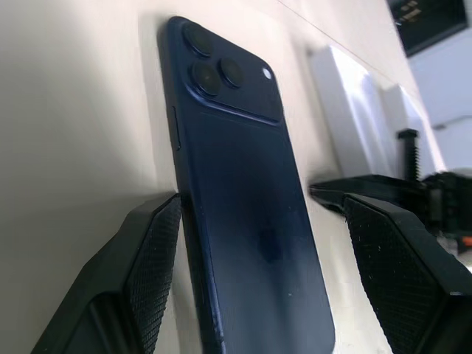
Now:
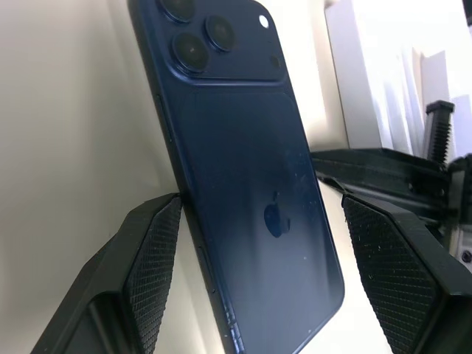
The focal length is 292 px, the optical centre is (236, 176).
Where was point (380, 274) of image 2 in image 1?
on the gripper
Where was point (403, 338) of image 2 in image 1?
on the gripper
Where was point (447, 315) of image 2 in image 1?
on the gripper
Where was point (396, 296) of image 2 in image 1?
on the gripper
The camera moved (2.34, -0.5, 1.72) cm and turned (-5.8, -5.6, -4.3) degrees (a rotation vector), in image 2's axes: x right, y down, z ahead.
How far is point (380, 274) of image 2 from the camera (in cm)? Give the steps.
In image 1: it moves with the camera, so can't triangulate
Depth ≈ 7.7 cm
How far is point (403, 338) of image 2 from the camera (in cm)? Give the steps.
In image 1: it moves with the camera, so can't triangulate
Depth ≈ 6.8 cm
